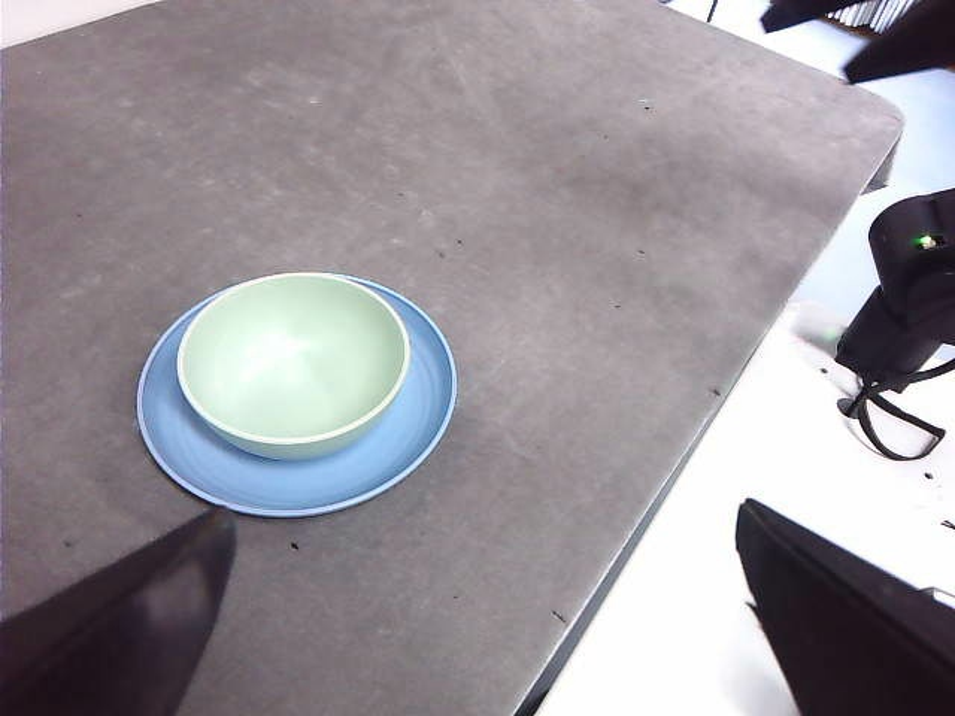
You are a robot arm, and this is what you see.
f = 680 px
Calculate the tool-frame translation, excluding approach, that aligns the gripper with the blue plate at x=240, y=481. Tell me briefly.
Move the gripper 15.3 centimetres left and 14.5 centimetres down.
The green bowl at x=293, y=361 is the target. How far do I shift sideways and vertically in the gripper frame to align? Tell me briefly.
Shift 14.1 centimetres left and 10.1 centimetres down.
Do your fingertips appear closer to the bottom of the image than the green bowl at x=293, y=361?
Yes.
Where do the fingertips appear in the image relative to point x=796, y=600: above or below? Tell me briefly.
In the image, the fingertips are above point x=796, y=600.
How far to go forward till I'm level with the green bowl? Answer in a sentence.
Along the gripper's pointing direction, the green bowl lies ahead of the fingertips by 35.0 centimetres.
